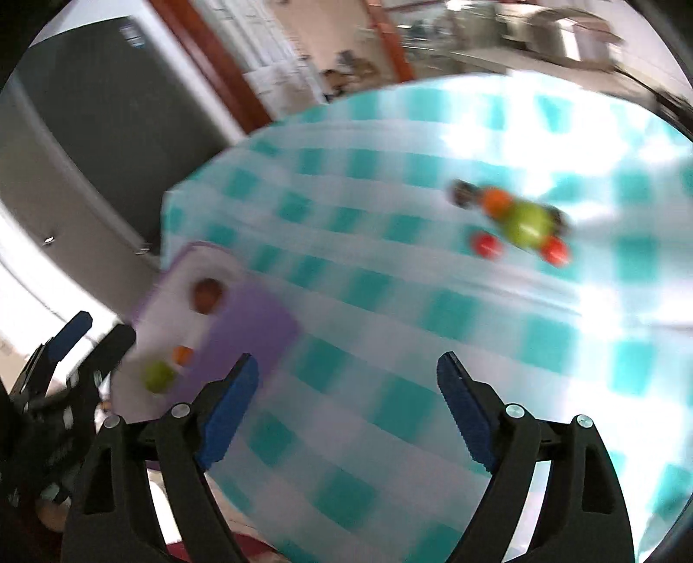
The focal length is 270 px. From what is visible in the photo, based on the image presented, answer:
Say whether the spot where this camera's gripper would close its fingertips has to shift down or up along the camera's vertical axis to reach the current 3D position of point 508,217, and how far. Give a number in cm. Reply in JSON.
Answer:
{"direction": "up", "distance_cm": 11.6}

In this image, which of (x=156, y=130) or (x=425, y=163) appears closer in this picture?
(x=425, y=163)

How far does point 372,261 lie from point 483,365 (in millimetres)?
205

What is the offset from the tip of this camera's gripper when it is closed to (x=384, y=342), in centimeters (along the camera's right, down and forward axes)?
(4.0, 2.6, 16.1)

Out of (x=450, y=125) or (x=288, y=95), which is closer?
(x=450, y=125)

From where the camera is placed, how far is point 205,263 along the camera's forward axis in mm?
446

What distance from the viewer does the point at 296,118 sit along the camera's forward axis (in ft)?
1.520

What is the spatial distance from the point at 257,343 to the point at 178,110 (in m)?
1.116

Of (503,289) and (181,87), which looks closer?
(503,289)

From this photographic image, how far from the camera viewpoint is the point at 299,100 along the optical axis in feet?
6.218

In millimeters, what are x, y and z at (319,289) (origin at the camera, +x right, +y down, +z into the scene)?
(-40, 5, 377)

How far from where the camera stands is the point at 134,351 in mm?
372

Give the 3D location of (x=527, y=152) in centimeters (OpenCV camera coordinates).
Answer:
(25.5, -18.9, 27.8)

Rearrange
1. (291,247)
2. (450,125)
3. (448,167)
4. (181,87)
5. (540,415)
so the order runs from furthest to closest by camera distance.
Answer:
(181,87), (291,247), (448,167), (450,125), (540,415)

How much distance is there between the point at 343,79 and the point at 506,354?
182.27 inches

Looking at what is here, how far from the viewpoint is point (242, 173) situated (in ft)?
1.473

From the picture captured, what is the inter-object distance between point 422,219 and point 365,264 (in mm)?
110

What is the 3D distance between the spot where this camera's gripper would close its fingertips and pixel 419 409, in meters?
0.148

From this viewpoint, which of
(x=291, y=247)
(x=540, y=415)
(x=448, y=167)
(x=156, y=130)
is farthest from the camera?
(x=156, y=130)

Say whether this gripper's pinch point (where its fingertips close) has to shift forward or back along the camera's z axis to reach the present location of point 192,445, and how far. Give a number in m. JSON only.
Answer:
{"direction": "back", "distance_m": 0.071}

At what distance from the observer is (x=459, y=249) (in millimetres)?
320

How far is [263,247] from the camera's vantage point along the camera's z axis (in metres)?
0.491

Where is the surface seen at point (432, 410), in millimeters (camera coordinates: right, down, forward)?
(81, 118, 226)

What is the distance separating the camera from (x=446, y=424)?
0.212 meters

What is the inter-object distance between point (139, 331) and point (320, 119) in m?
0.526

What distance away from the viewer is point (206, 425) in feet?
0.212

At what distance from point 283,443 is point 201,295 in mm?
285
